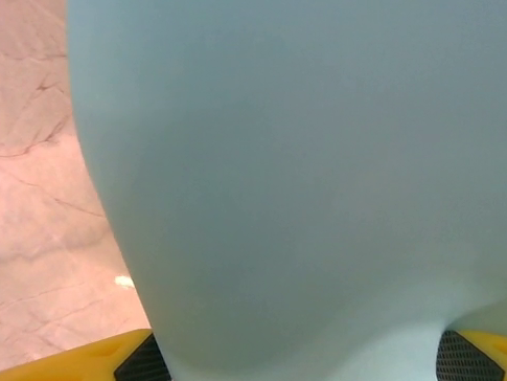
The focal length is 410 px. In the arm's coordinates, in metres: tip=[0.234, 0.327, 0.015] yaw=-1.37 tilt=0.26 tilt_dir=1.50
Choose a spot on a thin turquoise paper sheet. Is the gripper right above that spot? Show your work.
Thin turquoise paper sheet: at (355, 148)
Going straight down, the gripper lands at: (313, 333)
Offset right in the picture ≈ 0.008 m
Offset up in the picture ≈ 0.046 m
Picture right, in the arm's axes = (cos(yaw), sin(yaw)) = (cos(-1.37), sin(-1.37)) = (0.199, -0.980)
Picture up, in the arm's axes = (-sin(yaw), cos(yaw)) = (0.980, 0.199)
Move = offset right × picture right + offset up × picture up = 0.008 × (0.199, -0.980) + 0.046 × (0.980, 0.199) = (0.047, 0.001) m
Goal = tip + move = (0.234, 0.327) + (0.047, 0.001) = (0.281, 0.328) m
Length of the move = √(0.047² + 0.001²) = 0.047 m
Lined up (within 0.02 m)? 0.047 ≥ 0.02, so no
